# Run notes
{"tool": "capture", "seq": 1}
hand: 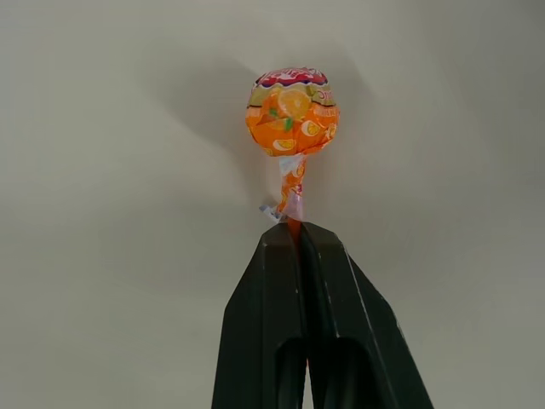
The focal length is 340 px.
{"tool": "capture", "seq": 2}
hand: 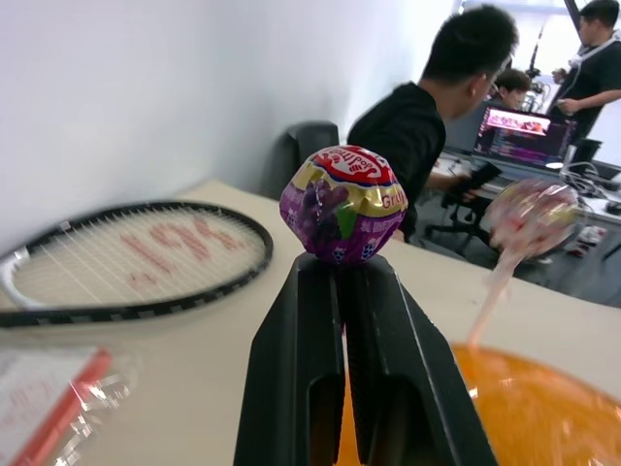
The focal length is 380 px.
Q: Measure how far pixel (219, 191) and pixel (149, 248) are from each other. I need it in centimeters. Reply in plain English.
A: My estimate is 27.0 cm.
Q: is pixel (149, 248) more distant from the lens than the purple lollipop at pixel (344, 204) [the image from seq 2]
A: yep
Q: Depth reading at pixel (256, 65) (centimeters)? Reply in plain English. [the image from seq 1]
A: Its depth is about 10.1 cm.
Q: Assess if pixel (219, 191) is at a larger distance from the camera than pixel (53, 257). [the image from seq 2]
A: yep
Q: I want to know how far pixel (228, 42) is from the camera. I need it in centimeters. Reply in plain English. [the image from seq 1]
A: 9.9 cm, roughly.
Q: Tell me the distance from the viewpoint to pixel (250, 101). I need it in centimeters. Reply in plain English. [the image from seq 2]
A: I'd estimate 82.9 cm.
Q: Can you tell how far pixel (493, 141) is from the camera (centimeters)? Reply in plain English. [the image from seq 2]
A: I'd say 150.6 cm.
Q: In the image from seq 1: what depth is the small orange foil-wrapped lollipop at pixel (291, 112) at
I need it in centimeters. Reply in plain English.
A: Looks like 8.8 cm.
